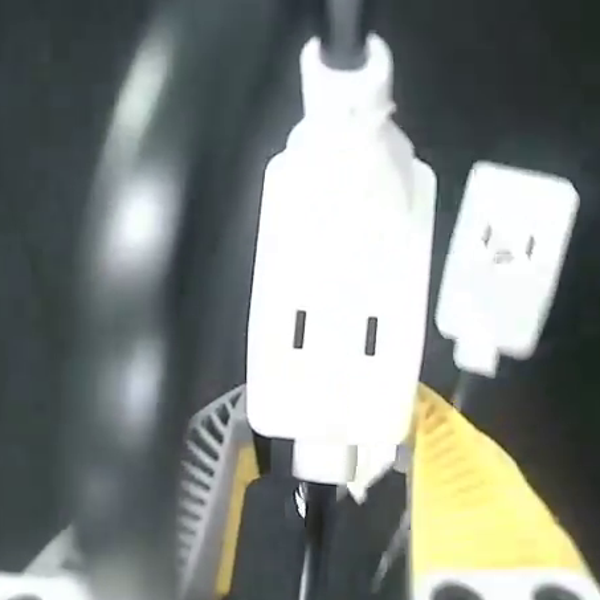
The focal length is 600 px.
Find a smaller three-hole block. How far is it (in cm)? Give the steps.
Location: (505, 266)
Edge pixels: (446, 256), (556, 285)
Apparent size = √((556 - 446)² + (285 - 256)²) = 114 px
Actual size ≈ 3.1 cm
Depth = focal length × actual size / apparent size = 600 × 3.1 / 114 = 16.3 cm
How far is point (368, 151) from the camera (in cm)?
9.0
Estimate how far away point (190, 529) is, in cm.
8.9
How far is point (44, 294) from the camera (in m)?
0.21
